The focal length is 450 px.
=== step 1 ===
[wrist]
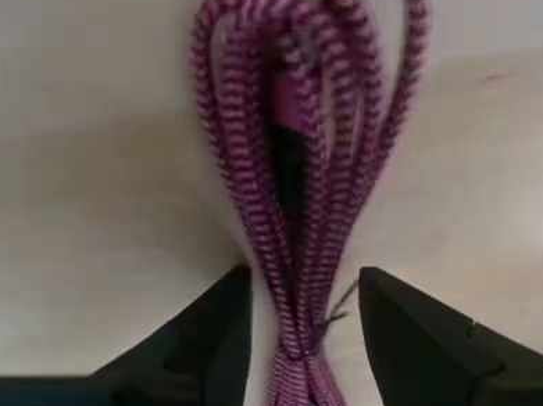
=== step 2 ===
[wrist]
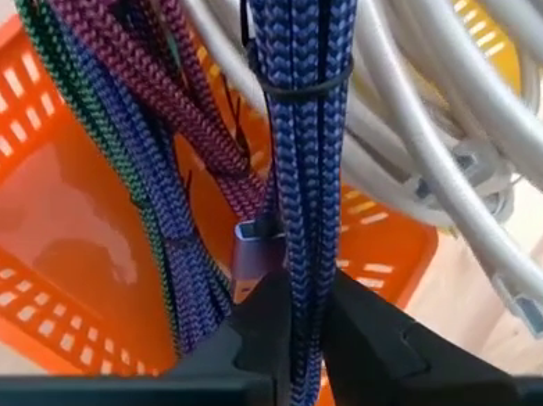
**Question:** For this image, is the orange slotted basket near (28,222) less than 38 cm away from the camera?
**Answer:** Yes

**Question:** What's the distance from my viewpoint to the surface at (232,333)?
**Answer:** Roughly 7 cm.

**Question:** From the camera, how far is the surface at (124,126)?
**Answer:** Somewhere near 10 cm.

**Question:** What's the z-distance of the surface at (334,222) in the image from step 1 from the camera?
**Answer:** The camera is 9 cm from the surface at (334,222) in the image from step 1.

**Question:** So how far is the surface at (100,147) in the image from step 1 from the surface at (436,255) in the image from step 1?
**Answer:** My estimate is 8 cm.

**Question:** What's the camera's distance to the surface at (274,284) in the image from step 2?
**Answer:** The camera is 9 cm from the surface at (274,284) in the image from step 2.

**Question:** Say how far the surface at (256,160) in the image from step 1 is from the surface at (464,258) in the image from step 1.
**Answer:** roughly 7 cm

